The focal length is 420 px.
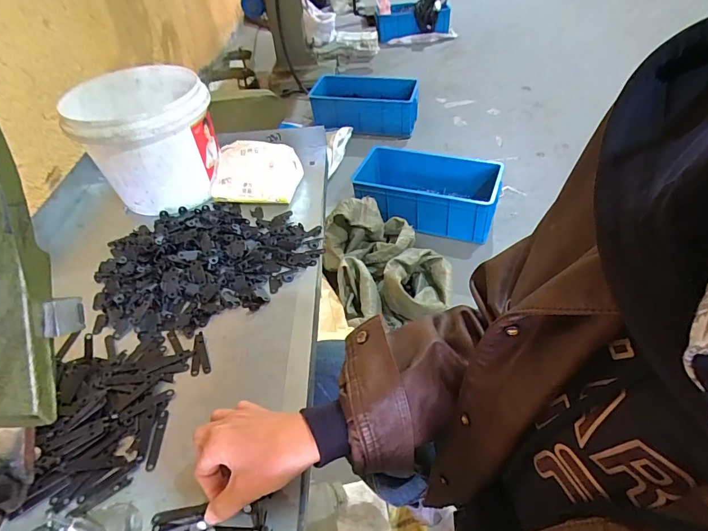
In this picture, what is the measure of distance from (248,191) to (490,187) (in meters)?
1.49

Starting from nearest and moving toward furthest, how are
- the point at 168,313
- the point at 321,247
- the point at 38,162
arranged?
the point at 168,313
the point at 321,247
the point at 38,162

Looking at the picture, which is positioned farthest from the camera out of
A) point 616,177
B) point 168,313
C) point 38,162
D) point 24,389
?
point 38,162

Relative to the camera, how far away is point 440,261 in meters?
1.48

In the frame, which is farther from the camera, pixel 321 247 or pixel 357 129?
pixel 357 129

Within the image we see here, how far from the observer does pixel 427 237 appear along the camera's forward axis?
1.76 metres

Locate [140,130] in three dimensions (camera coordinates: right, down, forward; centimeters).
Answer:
(-26.7, -17.1, 54.6)

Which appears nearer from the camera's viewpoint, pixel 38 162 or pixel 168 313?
pixel 168 313

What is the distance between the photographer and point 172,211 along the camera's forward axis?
647mm

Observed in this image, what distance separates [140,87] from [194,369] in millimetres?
474

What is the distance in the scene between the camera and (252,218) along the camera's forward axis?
61.7 cm

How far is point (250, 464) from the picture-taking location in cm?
30.9

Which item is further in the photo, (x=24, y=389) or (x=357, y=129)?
(x=357, y=129)

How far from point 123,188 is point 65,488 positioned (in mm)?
406

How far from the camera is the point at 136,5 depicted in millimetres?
2274

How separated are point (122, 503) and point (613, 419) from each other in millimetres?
383

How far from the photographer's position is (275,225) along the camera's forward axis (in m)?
0.60

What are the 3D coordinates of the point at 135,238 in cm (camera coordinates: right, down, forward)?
(-30.2, -3.7, 60.2)

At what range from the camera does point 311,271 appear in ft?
1.77

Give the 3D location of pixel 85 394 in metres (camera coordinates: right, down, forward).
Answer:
(-0.264, 0.127, 0.432)

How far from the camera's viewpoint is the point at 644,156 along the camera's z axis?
19.1 cm

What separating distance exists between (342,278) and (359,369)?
1.08m

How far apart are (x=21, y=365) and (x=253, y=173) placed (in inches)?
16.60
